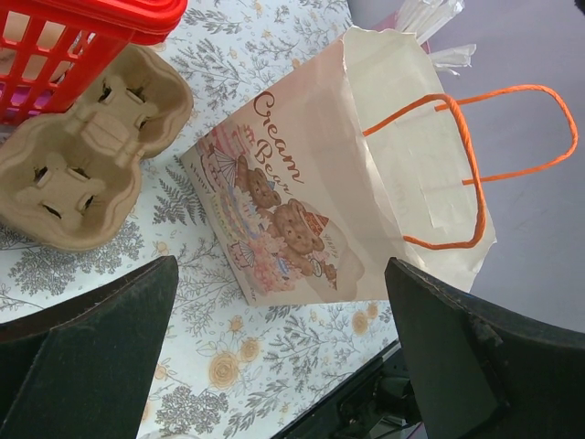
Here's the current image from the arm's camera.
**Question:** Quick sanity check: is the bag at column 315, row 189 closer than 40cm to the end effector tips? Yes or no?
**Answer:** Yes.

